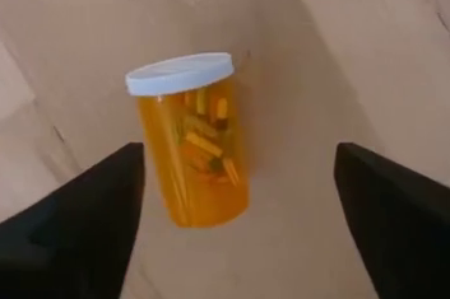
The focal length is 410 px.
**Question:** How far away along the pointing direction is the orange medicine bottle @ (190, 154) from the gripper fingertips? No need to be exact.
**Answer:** 4 centimetres

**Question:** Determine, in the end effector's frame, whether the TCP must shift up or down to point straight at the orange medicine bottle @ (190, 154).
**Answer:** down

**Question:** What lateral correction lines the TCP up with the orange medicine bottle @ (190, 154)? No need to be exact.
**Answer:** 2 centimetres left

